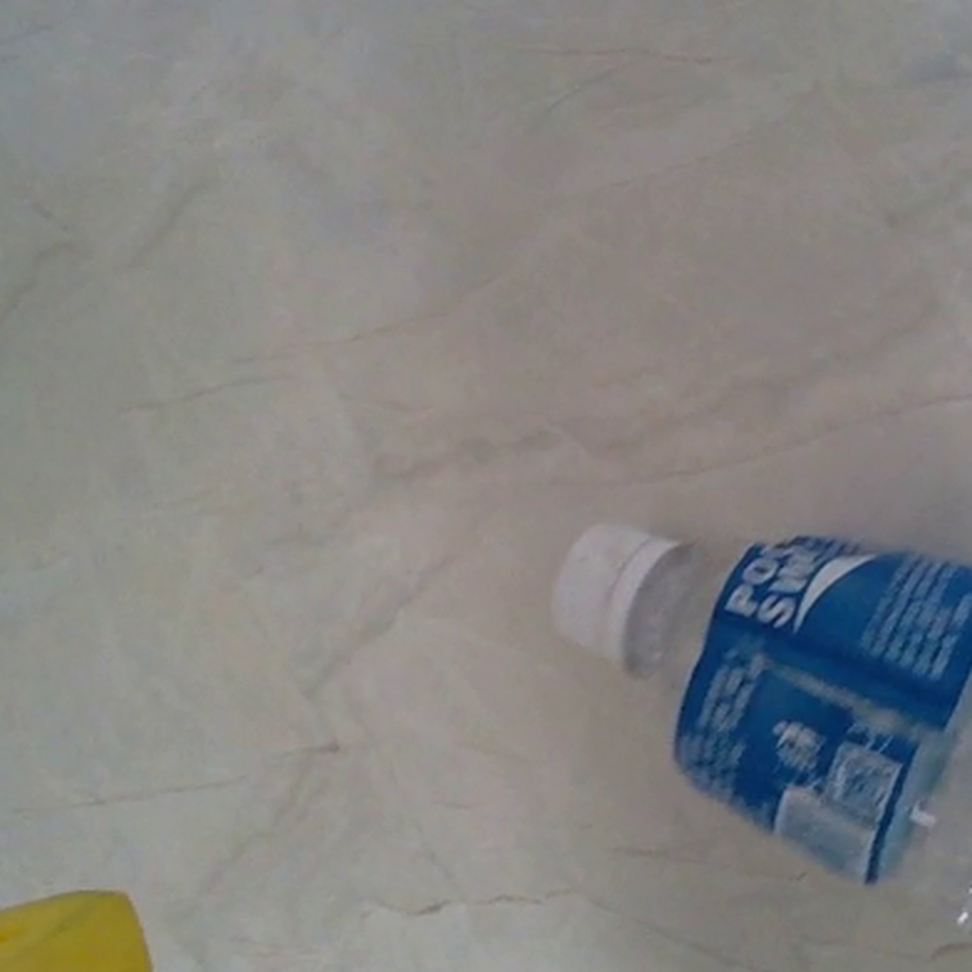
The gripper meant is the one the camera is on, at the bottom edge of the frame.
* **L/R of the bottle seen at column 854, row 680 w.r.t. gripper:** right
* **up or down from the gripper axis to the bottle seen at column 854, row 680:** down
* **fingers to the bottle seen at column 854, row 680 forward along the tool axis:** 78 mm
